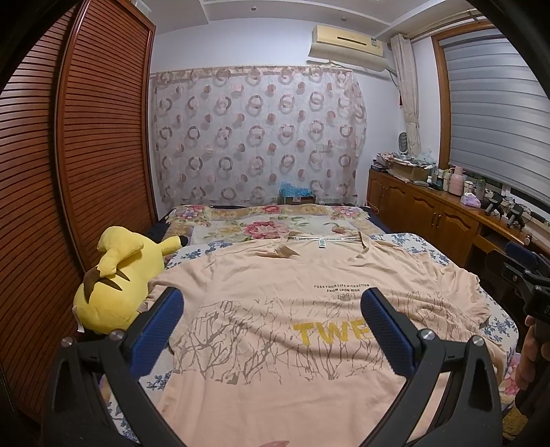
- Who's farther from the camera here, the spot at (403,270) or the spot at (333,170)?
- the spot at (333,170)
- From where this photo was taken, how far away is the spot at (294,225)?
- 4.3 feet
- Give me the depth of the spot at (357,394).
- 0.6 feet
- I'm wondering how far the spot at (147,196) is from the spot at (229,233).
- 1.9 feet
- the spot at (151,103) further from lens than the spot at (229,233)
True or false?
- true
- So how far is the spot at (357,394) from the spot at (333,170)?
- 7.3 feet
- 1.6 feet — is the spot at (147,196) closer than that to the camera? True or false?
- false
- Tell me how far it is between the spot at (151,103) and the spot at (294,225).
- 6.5 feet
